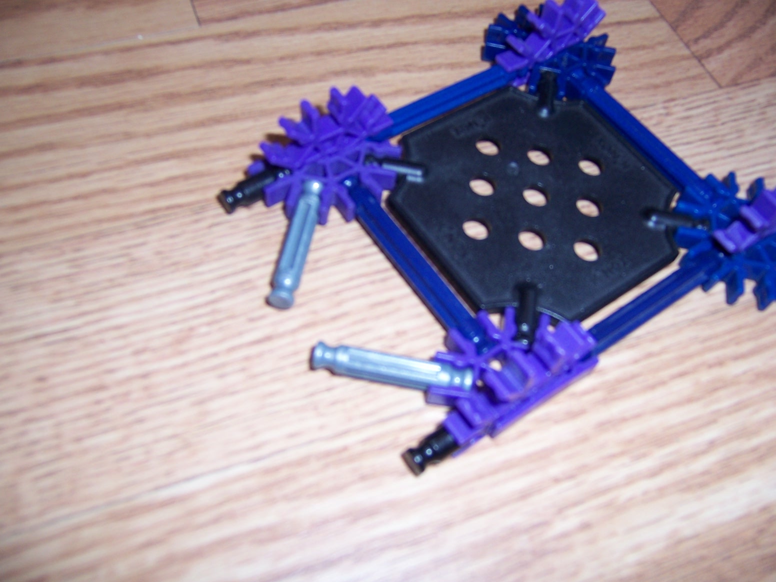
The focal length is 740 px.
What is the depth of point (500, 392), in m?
0.139
